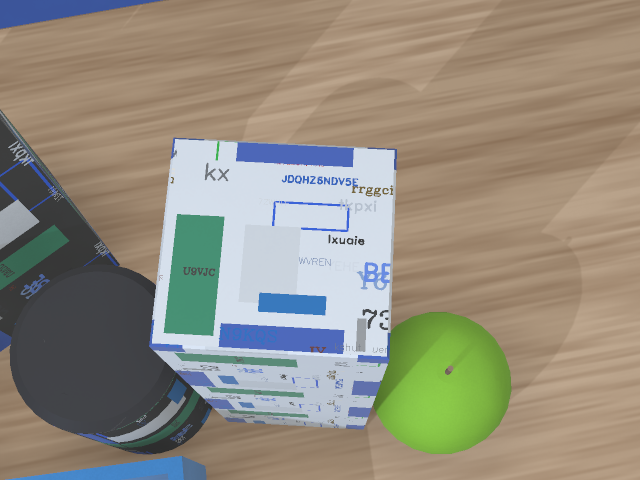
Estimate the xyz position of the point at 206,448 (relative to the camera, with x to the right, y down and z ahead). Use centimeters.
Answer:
(-5.7, 10.4, 45.2)

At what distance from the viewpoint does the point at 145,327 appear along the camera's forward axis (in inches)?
13.62

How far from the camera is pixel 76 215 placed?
1.311 ft

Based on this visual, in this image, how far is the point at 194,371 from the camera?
0.976 ft

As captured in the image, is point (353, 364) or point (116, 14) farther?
point (116, 14)

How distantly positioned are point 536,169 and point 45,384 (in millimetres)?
286

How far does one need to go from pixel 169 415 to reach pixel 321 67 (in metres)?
0.230

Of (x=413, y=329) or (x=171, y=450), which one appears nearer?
(x=413, y=329)

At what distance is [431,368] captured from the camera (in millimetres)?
401

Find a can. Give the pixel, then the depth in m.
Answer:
(102, 363), 0.342 m

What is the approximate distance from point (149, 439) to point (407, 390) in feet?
0.377

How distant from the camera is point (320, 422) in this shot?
43.1cm

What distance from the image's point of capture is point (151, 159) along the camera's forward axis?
498 mm

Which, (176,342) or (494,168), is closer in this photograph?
(176,342)

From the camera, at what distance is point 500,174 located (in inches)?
19.42

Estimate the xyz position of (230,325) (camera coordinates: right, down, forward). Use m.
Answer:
(-0.026, 0.024, 0.257)

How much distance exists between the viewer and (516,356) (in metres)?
0.464

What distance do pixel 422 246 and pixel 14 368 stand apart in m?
0.224
